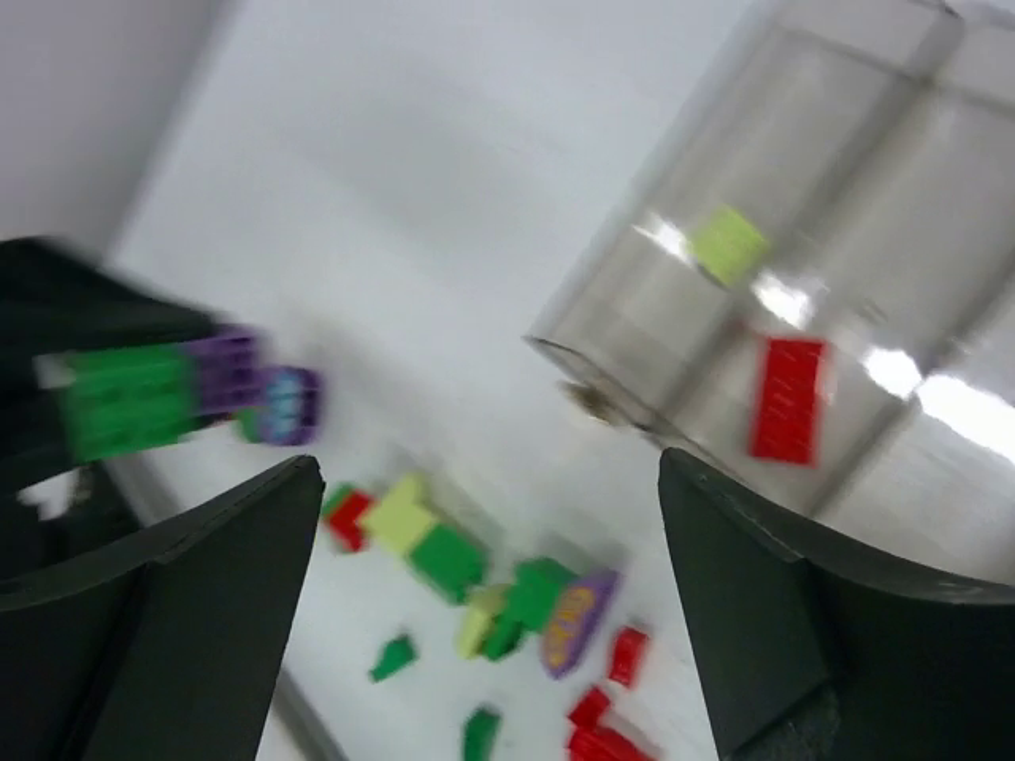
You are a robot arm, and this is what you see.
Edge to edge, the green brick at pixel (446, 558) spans 4.3 centimeters.
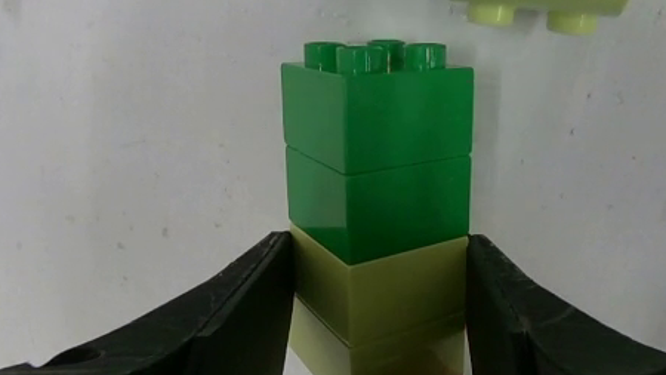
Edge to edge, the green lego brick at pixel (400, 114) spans 2.5 centimeters.
